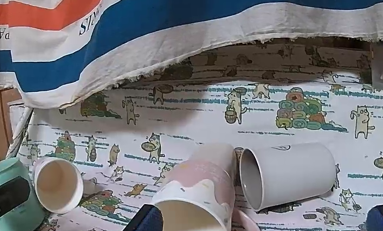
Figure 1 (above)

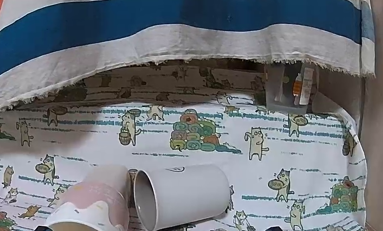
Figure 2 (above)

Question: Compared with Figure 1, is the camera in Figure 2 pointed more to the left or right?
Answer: right

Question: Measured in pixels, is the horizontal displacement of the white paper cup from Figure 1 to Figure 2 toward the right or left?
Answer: left

